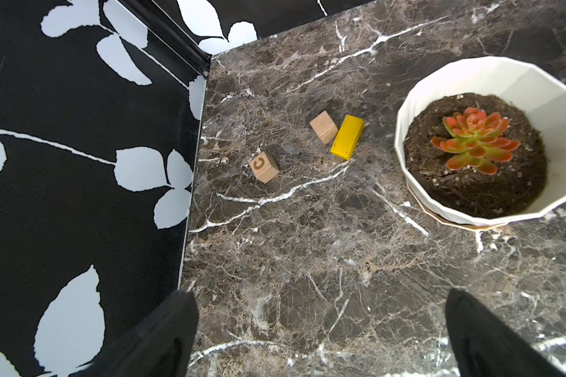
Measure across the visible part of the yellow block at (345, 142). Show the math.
Physical span ≈ 6.0 cm
Endpoints: (339, 157), (356, 117)
Span in pixels = sqrt((356 - 339)^2 + (157 - 117)^2) = 43 px
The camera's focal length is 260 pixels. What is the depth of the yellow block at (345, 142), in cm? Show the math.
Distance from the camera = focal length * physical span / span in pixels = 260 * 6.0 / 43 = 36.3 cm
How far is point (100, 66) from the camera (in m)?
0.39
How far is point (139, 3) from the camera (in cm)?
44.0
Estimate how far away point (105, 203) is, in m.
0.36
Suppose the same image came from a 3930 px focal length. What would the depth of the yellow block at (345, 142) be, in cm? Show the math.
Distance from the camera = focal length * physical span / span in pixels = 3930 * 6.0 / 43 = 548.4 cm
